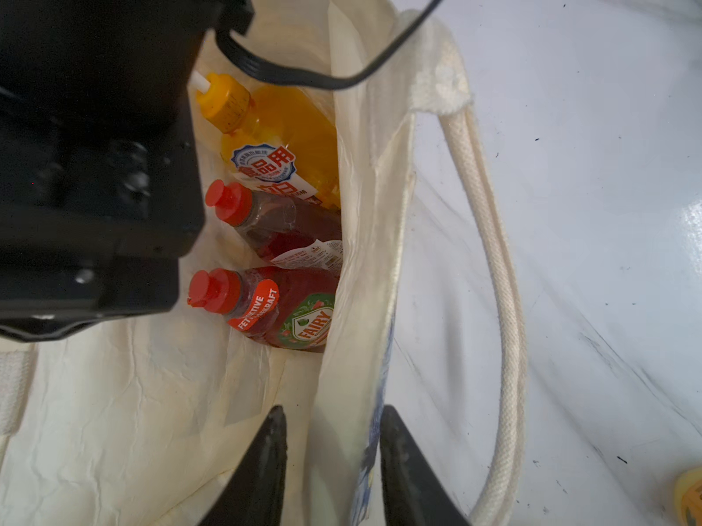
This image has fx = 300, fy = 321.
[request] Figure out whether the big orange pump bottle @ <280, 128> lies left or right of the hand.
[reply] Left
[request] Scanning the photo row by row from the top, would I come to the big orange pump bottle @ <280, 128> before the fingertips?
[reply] Yes
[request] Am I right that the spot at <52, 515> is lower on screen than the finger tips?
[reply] Yes
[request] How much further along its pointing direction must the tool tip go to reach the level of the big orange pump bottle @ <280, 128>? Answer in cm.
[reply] 17.8 centimetres
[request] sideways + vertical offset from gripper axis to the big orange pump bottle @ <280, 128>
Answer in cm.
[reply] 4.0 centimetres to the left, 6.8 centimetres up
